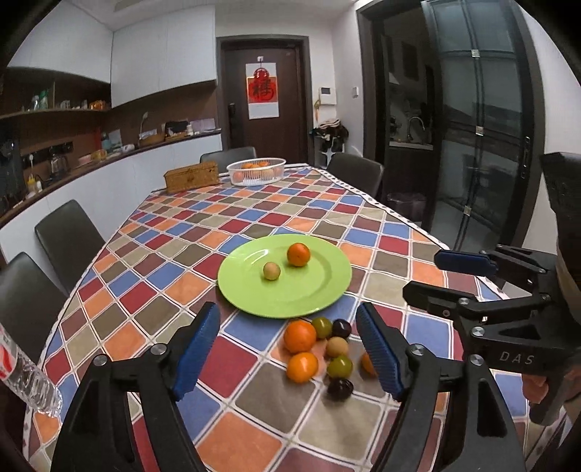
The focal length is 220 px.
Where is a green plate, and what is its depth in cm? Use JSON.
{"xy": [303, 291], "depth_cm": 33.8}
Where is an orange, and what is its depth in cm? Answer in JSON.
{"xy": [299, 338], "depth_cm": 23.2}
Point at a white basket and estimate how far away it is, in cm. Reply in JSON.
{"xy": [261, 176], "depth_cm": 88.6}
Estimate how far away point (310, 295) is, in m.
0.32
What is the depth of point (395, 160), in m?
1.96
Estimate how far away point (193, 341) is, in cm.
8.5
